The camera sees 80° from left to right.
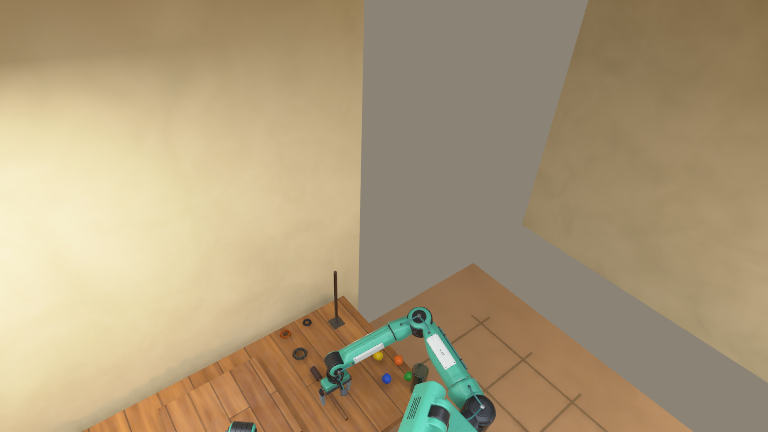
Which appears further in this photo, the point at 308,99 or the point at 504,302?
the point at 504,302

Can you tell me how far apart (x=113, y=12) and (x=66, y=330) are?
3.597ft

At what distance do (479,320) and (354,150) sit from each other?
2.013m

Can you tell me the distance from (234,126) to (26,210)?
2.161 feet

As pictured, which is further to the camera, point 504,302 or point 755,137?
point 504,302

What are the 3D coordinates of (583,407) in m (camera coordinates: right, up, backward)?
(1.293, -1.241, -2.947)

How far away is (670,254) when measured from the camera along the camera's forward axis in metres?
3.393

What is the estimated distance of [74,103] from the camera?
1.268 meters

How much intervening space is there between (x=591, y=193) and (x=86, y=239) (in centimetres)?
351.1

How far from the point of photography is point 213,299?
1.954m

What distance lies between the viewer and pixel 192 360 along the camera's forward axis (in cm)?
206.2

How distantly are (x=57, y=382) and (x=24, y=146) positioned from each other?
0.946 metres

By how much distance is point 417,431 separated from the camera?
1.201m

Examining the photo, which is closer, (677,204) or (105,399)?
(105,399)

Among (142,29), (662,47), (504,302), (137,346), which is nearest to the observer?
(142,29)

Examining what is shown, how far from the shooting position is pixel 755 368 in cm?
319.4

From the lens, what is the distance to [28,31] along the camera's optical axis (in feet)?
3.704

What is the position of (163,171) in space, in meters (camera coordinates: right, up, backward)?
(-0.741, 0.150, -1.527)

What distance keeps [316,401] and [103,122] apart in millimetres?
1330

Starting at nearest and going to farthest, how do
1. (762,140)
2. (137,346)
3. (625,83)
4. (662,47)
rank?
(137,346), (762,140), (662,47), (625,83)

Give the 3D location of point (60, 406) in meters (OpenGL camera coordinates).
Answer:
(-1.243, -0.732, -1.746)

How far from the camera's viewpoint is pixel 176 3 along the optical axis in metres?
1.299

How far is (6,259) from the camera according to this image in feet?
4.471
